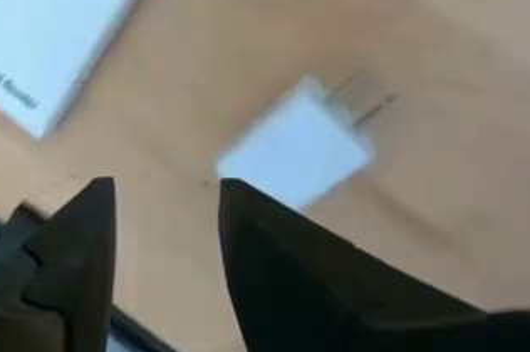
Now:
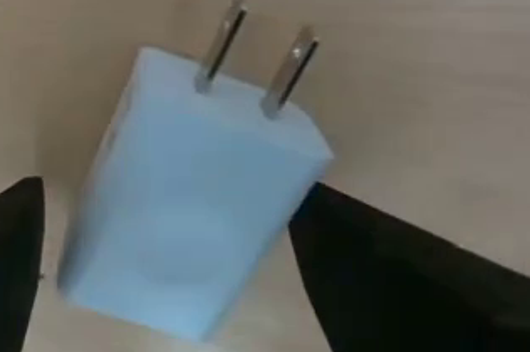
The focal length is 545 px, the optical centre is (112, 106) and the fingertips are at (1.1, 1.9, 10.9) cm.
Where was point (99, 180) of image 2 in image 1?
[253, 131]
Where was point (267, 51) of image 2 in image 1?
[367, 96]
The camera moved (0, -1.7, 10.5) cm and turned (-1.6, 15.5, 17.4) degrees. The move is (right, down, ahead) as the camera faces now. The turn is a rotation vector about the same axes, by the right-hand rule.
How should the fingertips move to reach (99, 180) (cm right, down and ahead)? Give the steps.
Match in image 1: (253, 131)
Lens distortion: small
Without the rotation = (253, 131) rotated by (1.6, -15.5, -17.4) degrees = (103, 95)
Parallax in y = 95 - 180 = -85 px
Pixels from centre = 95 - 106 = -11 px
Depth = (focal length * move down - pixels from centre * move ahead) / parallax = (545 * (-1.7) - (-11) * 10.5) / (-85) = (-926.5 - (-115.5)) / (-85) = -811 / (-85) = 9.5 cm
Right of the camera = (x - centre x) * depth / focal length = (99 - 112) * 9.5 / 545 = -0.2 cm
Down from the camera = (y - centre y) * depth / focal length = (180 - 106) * 9.5 / 545 = 1.3 cm
Offset = (right, down, depth) - fingertips = (-0.2, 1.3, 9.5) - (1.1, 1.9, 10.9) = (-1.3, -0.6, -1.4) cm
If I closed now, would that point be between the fingertips? maybe
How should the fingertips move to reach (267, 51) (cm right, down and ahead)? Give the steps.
Match in image 1: (367, 96)
Lens distortion: small
Without the rotation = (367, 96) rotated by (1.6, -15.5, -17.4) degrees = (191, 34)
Parallax in x = 191 - 267 = -76 px
Pixels from centre = 191 - 112 = 79 px
Depth = (focal length * move right - pixels from centre * move ahead) / parallax = (545 * 0 - 79 * 10.5) / (-76) = (0 - 829.5) / (-76) = -829.5 / (-76) = 10.9 cm
Right of the camera = (x - centre x) * depth / focal length = (267 - 112) * 10.9 / 545 = 3.1 cm
Down from the camera = (y - centre y) * depth / focal length = (51 - 106) * 10.9 / 545 = -1.1 cm
Offset = (right, down, depth) - fingertips = (3.1, -1.1, 10.9) - (1.1, 1.9, 10.9) = (2.0, -3.0, 0.0) cm
If I closed now, would that point be between the fingertips? no
